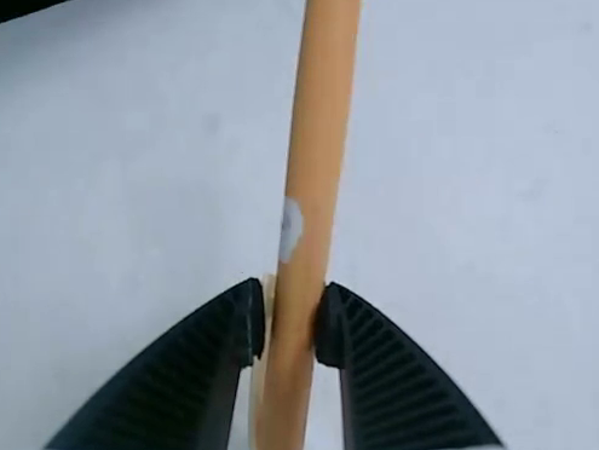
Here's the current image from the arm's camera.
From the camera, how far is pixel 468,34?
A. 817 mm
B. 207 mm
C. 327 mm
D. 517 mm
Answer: C
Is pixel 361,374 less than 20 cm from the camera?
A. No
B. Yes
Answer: B
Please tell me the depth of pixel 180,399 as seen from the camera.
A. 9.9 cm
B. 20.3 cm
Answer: A
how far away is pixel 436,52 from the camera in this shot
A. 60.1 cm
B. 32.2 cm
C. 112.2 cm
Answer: B
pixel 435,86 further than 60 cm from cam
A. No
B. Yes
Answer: A
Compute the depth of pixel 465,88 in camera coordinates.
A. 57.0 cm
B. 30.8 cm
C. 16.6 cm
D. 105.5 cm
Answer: B
